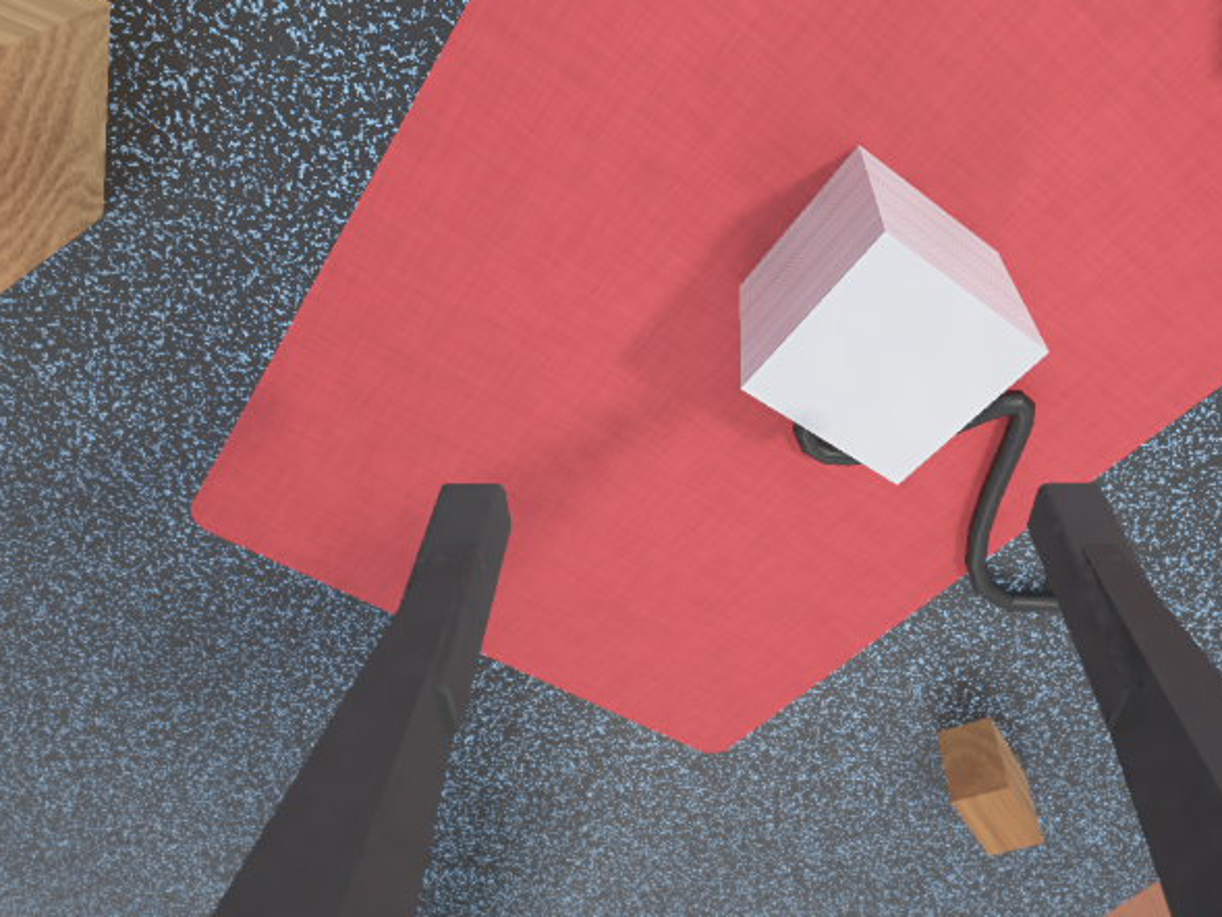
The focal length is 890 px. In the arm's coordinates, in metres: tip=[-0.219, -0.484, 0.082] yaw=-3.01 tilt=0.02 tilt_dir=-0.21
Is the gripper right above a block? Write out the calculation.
Block: at (882, 322)
Going straight down, the gripper lands at: (757, 227)
Error right in the picture ≈ 0.025 m
Error up in the picture ≈ 0.001 m
Picture right, in the arm's axes = (cos(yaw), sin(yaw)) = (cos(-3.01), sin(-3.01)) = (-0.991, -0.131)
Picture up, in the arm's axes = (-sin(yaw), cos(yaw)) = (0.131, -0.991)
Move = error right × picture right + error up × picture up = 0.025 × (-0.991, -0.131) + 0.001 × (0.131, -0.991) = (-0.025, -0.004) m
Goal = tip + move = (-0.219, -0.484) + (-0.025, -0.004) = (-0.244, -0.488) m
Length of the move = √((-0.025)² + (-0.004)²) = 0.025 m
Lined up (within 0.02 m)? 0.025 ≥ 0.02, so no
